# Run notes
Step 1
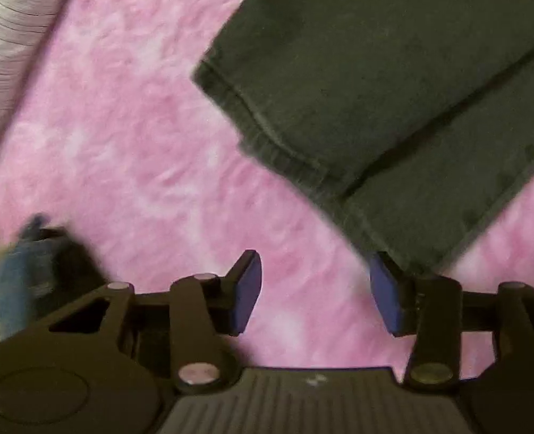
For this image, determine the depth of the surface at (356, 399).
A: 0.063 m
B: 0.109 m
A
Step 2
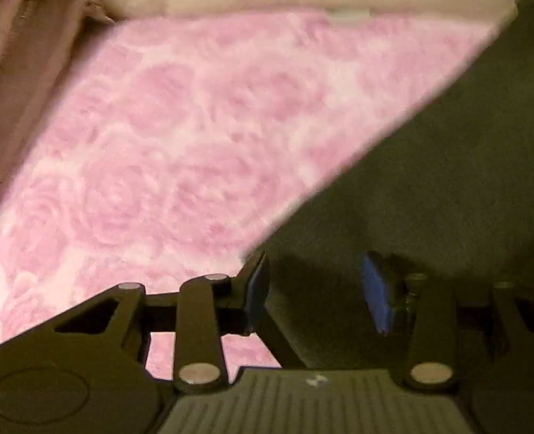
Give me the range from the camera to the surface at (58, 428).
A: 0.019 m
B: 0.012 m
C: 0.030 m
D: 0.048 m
D
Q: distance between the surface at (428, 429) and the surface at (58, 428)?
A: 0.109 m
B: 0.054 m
B
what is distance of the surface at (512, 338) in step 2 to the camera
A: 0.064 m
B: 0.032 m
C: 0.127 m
A
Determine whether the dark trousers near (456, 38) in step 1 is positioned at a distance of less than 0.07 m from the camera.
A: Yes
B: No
B
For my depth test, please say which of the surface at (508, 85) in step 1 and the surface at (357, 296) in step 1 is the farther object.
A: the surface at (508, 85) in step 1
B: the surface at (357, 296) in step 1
B
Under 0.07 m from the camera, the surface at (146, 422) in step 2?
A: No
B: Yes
B
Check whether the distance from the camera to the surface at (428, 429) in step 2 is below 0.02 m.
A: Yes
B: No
B
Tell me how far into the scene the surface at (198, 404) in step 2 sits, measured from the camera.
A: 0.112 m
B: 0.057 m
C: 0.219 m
B
